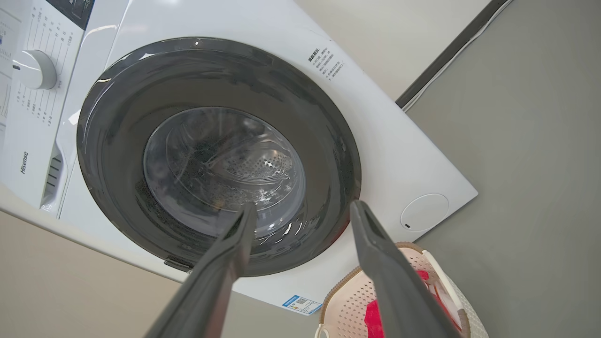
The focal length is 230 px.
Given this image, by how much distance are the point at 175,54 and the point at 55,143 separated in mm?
279

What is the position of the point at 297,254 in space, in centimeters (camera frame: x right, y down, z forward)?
(-0.2, 19.1, 51.2)

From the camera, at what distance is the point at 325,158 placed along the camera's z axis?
0.371 meters

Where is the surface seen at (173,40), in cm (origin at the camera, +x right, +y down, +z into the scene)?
(-15.9, -16.5, 28.7)

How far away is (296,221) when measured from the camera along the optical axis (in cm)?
48.4

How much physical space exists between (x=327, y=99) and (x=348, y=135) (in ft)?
0.212

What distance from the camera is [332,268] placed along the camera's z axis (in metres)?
0.585

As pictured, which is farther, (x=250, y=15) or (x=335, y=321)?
(x=335, y=321)

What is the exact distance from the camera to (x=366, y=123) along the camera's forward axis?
0.371 m

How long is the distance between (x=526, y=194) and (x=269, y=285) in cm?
61.7

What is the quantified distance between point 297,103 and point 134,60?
218 mm

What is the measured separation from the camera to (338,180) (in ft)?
1.291

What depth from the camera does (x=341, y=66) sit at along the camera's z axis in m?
0.325

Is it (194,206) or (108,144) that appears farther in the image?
(194,206)

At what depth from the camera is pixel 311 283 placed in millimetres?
618

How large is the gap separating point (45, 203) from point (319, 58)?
22.64 inches

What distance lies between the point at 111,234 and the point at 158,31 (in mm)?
422

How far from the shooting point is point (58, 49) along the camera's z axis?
294mm

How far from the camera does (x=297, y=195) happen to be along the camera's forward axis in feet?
1.527

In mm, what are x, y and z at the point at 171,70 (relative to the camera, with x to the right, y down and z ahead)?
(-166, -128, 295)
